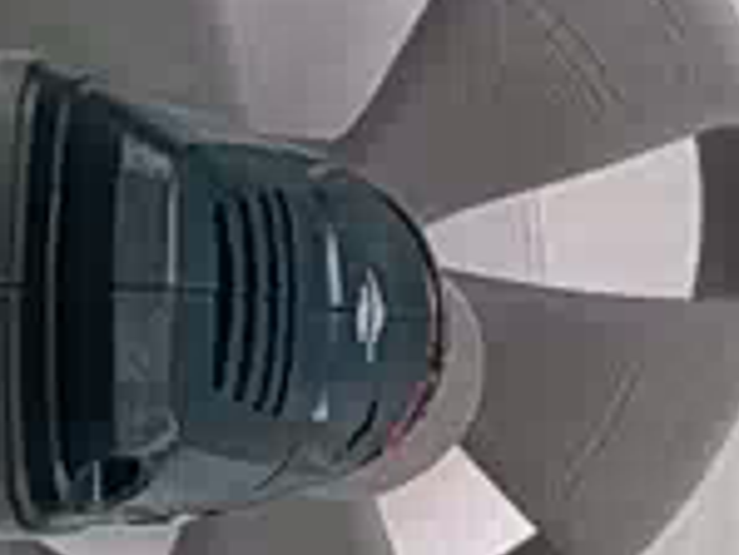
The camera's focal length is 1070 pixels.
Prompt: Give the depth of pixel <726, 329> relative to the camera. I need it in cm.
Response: I'd say 33.3 centimeters.

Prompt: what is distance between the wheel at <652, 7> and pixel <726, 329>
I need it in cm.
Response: My estimate is 10.2 centimeters.

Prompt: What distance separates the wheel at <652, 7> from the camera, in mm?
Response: It's 292 millimeters away.

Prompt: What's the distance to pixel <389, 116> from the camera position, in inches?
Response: 12.0 inches, roughly.

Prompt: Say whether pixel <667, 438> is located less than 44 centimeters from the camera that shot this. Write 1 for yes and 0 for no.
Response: 1

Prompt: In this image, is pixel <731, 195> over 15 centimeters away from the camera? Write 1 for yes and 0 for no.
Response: 1

